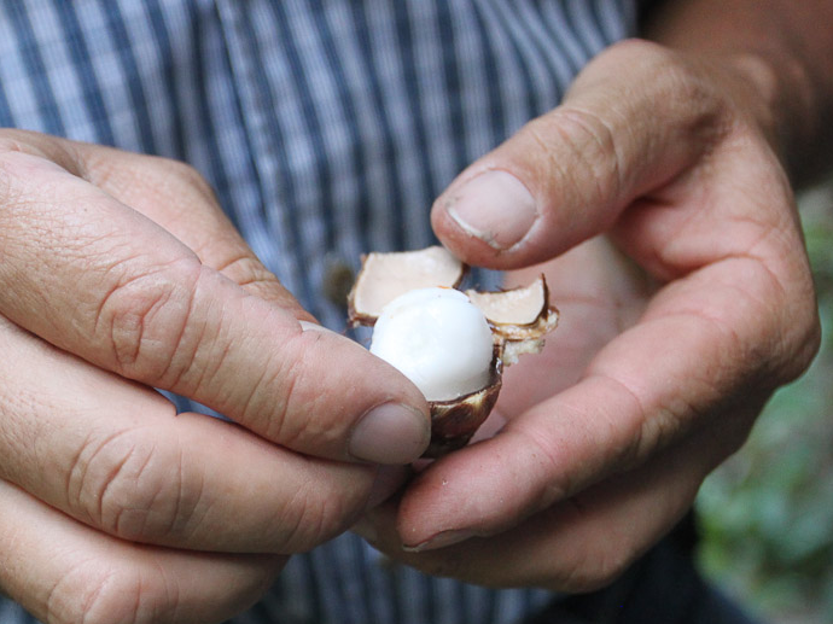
Q1. I want the one farther from the camera, pixel <91, 209> or the brown fruit shell at <499, 310>.
[A] pixel <91, 209> [B] the brown fruit shell at <499, 310>
A1. [B]

Q2. How far does the wild fruit at <447, 332> lie from the point of view of this shot?
[A] 75 millimeters [B] 255 millimeters [C] 138 millimeters
A2. [B]

Q3. Not the pixel distance, the real one: how far is the wild fruit at <447, 332> from pixel <228, 362>?
[A] 79 millimeters [B] 53 millimeters
A3. [B]

Q4. Tell me the distance from the viewpoint to pixel <555, 564>.
[A] 543 millimeters [B] 130 millimeters [C] 265 millimeters
A4. [C]

Q5. From this vantage point, how far off is pixel <158, 184>?
[A] 242 millimeters [B] 519 millimeters [C] 1114 millimeters [D] 2389 millimeters
A5. [A]

Q6. Judge whether pixel <228, 362> lies more than 370 millimeters away from the camera.
[A] Yes [B] No
A6. [B]

